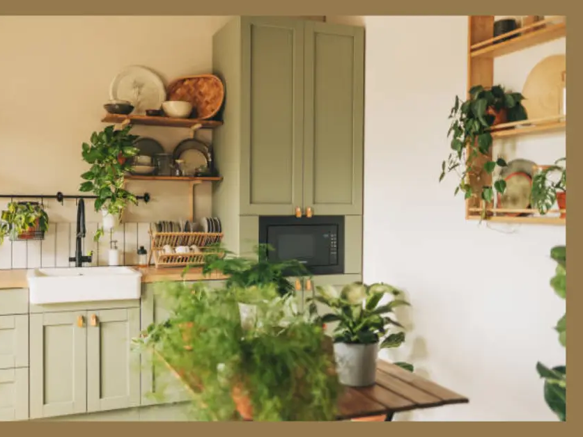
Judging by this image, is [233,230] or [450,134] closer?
[450,134]

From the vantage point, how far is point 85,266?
156 inches

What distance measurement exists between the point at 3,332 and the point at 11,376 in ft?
0.77

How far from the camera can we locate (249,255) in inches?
150

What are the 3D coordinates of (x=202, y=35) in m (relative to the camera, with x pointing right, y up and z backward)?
(-0.61, 1.25, -4.33)

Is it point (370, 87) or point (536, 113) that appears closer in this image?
point (536, 113)

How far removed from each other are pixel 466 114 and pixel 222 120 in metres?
1.74

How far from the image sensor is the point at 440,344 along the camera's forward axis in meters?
3.38

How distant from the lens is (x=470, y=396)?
314cm

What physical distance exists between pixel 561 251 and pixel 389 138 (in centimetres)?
201

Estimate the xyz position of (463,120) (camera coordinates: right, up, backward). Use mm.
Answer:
(788, 449, -2961)

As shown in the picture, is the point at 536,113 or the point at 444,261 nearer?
the point at 536,113

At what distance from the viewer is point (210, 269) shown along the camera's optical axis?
197 centimetres

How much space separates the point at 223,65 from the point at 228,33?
0.67 feet

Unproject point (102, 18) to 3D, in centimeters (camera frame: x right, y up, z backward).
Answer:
(-122, 129, -404)

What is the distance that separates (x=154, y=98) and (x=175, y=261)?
109 cm

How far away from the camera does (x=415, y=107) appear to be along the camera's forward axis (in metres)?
3.56

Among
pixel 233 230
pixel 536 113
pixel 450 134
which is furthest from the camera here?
pixel 233 230

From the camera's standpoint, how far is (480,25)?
10.1 feet

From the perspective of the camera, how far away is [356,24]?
4.26m

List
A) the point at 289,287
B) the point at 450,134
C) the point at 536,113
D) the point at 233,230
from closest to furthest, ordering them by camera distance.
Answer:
1. the point at 289,287
2. the point at 536,113
3. the point at 450,134
4. the point at 233,230

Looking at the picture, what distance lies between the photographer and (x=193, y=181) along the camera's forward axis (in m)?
4.17

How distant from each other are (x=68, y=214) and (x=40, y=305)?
2.68 ft
